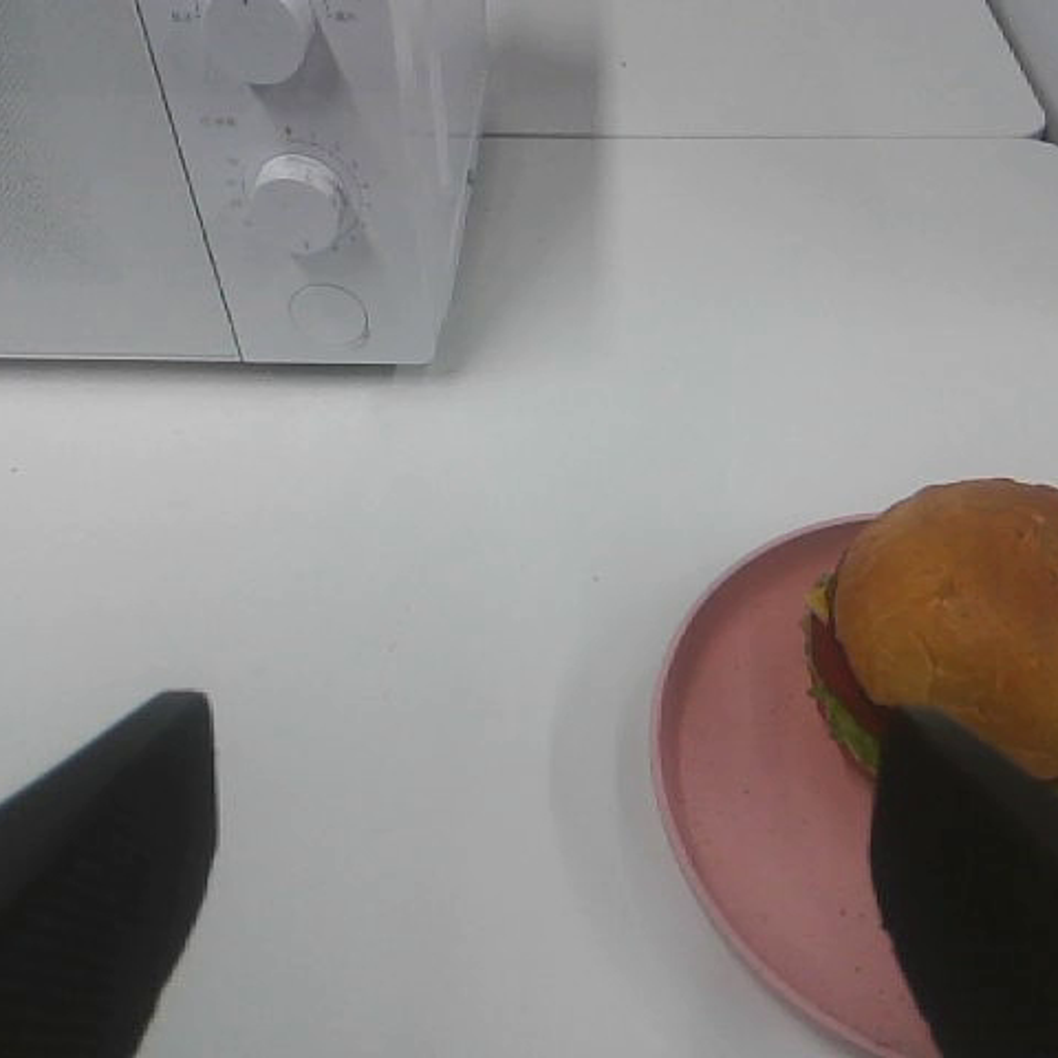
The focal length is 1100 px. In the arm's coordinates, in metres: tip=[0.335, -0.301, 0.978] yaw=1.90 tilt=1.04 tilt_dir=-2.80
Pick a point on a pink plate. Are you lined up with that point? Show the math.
Pink plate: at (732, 750)
Spot straight below the gripper: below the image
Gap right in the image ~ 0.062 m
Gap up in the image ~ 0.117 m
Image right, in the arm's axes = (cos(yaw), sin(yaw)) = (cos(1.90), sin(1.90)) = (-0.323, 0.946)
Image up, in the arm's axes = (-sin(yaw), cos(yaw)) = (-0.946, -0.323)
Move = gap right * image right + gap up * image up = 0.062 * (-0.323, 0.946) + 0.117 * (-0.946, -0.323) = (-0.131, 0.021) m
Goal = tip + move = (0.335, -0.301) + (-0.131, 0.021) = (0.204, -0.280) m
Distance to move = sqrt((-0.131)**2 + 0.021**2) = 0.133 m
Lined up (within 0.02 m)? 0.133 >= 0.02, so no
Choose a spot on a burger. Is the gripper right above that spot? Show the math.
Burger: at (1008, 629)
Spot straight below the gripper: below the image
Gap right in the image ~ 0.124 m
Gap up in the image ~ 0.108 m
Image right, in the arm's axes = (cos(yaw), sin(yaw)) = (cos(1.90), sin(1.90)) = (-0.323, 0.946)
Image up, in the arm's axes = (-sin(yaw), cos(yaw)) = (-0.946, -0.323)
Move = gap right * image right + gap up * image up = 0.124 * (-0.323, 0.946) + 0.108 * (-0.946, -0.323) = (-0.142, 0.082) m
Goal = tip + move = (0.335, -0.301) + (-0.142, 0.082) = (0.193, -0.219) m
Distance to move = sqrt((-0.142)**2 + 0.082**2) = 0.164 m
Lined up (within 0.02 m)? 0.164 >= 0.02, so no
